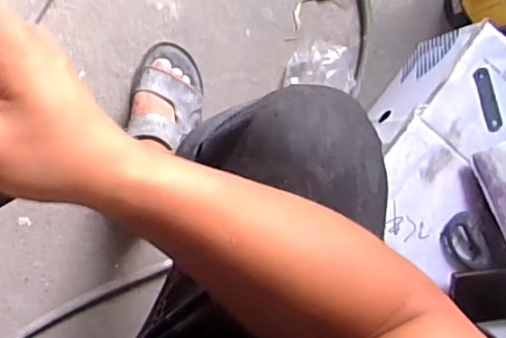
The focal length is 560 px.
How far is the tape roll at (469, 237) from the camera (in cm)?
75.0
